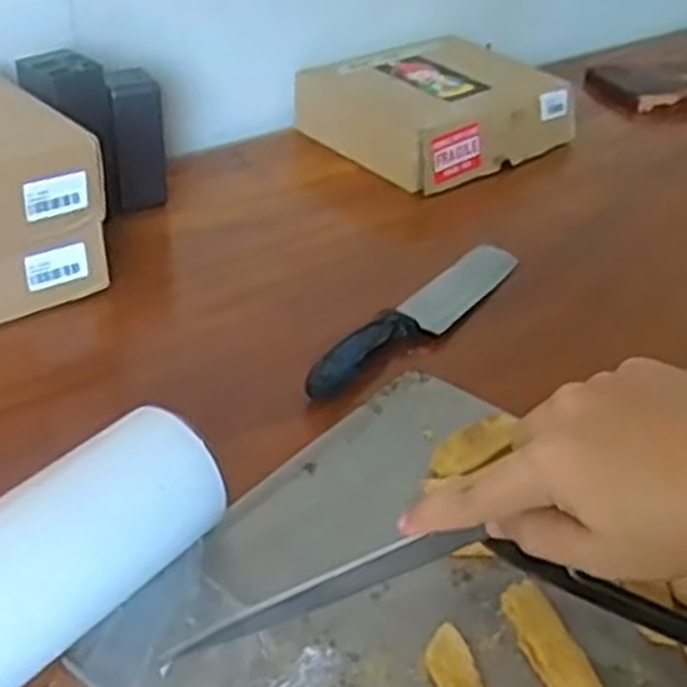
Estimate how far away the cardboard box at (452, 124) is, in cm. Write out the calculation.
Edge pixels: (312, 139), (566, 80)
Physical span parallel to the image plane: about 31.0 cm
Span in pixels = sqrt((566 - 312)^2 + (139 - 80)^2) = 261 px
Focal length: about 900 px
Depth = focal length * physical span / span in pixels = 900 * 31.0 / 261 = 106.9 cm
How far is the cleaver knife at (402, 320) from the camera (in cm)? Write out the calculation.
Edge pixels: (307, 396), (513, 254)
Physical span parallel to the image plane: about 20.9 cm
Span in pixels = sqrt((513 - 307)^2 + (396 - 254)^2) = 250 px
Depth = focal length * physical span / span in pixels = 900 * 20.9 / 250 = 75.2 cm
